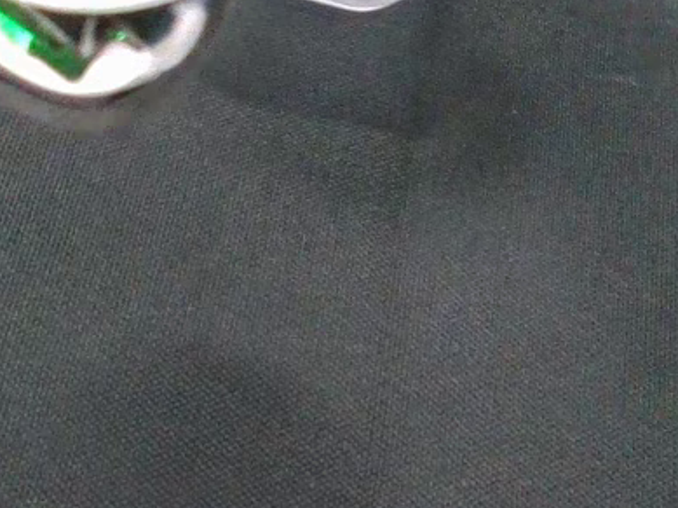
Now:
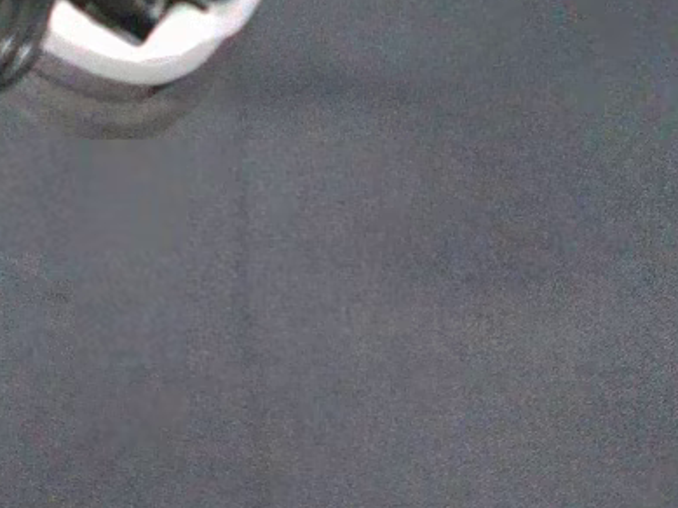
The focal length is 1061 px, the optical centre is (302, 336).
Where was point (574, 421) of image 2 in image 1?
out of view
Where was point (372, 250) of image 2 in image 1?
[610, 159]
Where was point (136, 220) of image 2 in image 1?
[260, 26]
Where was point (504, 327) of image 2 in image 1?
out of view
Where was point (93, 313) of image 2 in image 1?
[161, 161]
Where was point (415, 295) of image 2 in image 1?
[663, 249]
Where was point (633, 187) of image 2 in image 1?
out of view
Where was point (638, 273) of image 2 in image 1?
out of view
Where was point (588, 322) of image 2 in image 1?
out of view
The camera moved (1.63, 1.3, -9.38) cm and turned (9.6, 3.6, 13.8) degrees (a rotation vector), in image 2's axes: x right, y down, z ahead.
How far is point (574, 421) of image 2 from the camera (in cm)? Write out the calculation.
Same point in image 1: out of view, so can't triangulate
Depth by eye ≈ 24.9 cm
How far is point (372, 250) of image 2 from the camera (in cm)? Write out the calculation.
Same point in image 1: (610, 159)
Lens distortion: small
With the camera's turn undone = (610, 159) rotated by (-9.6, -3.6, -13.8) degrees = (506, 280)
Shift in x = 506 − 372 = 134 px
Pixels from centre = 506 − 302 = 204 px
Depth = (focal length × move right − pixels from centre × move ahead) / shift = (1061 × 1.63 − 204 × (-9.38)) / 134 = (1729.43 − (-1913.52)) / 134 = 3642.95 / 134 = 27.2 cm
